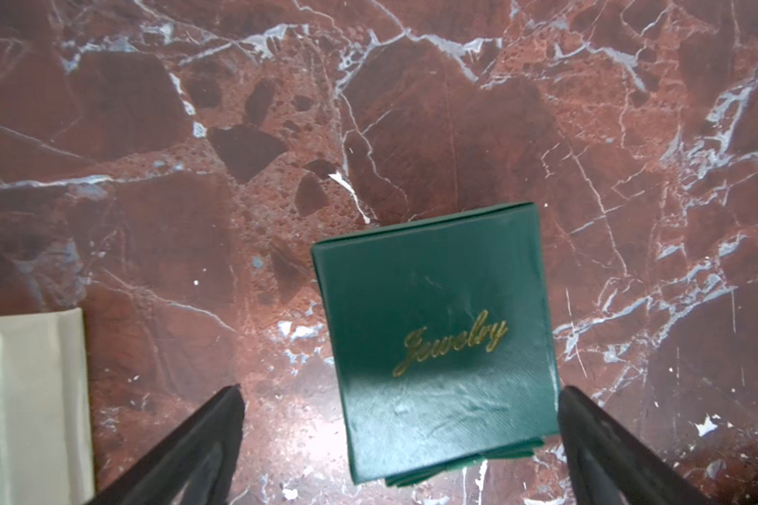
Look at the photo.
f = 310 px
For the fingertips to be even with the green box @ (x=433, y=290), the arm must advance 0.030 m.
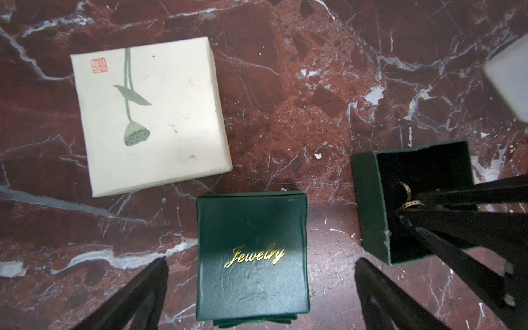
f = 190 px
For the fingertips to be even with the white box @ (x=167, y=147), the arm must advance 0.051 m.
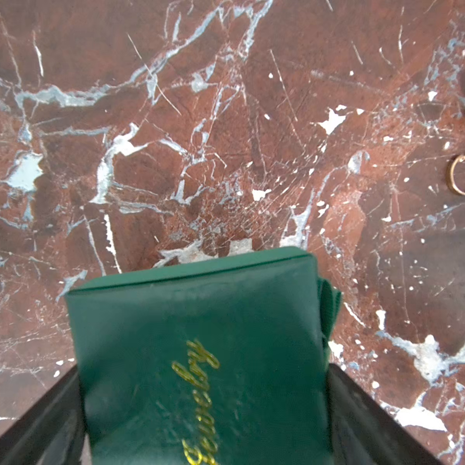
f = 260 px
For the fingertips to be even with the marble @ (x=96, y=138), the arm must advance 0.076 m.
